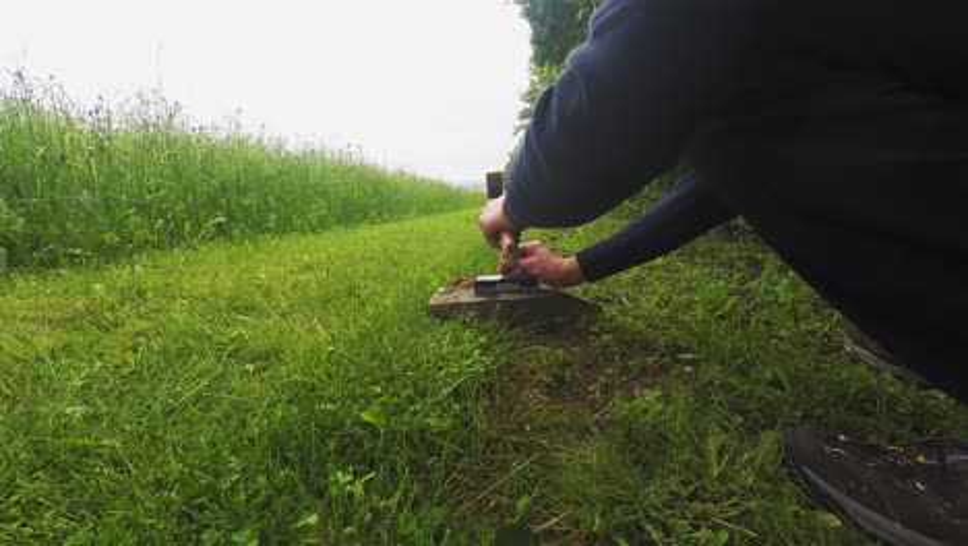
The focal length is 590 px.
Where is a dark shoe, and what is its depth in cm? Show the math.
Position in the image: (880, 358)
Endpoints: (844, 338), (929, 385)
Span in the image = √((929 - 844)² + (385 - 338)²) = 97 px
True span ≈ 13.8 cm
Depth = focal length · true span / span in the image = 590 · 13.8 / 97 = 83.9 cm
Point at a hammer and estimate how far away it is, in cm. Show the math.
Position in the image: (503, 234)
Endpoints: (493, 172), (513, 269)
Span in the image = √((513 - 493)² + (269 - 172)²) = 99 px
True span ≈ 14.8 cm
Depth = focal length · true span / span in the image = 590 · 14.8 / 99 = 88.2 cm
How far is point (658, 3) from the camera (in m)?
0.501
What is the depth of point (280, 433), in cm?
61.0
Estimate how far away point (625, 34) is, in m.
0.523
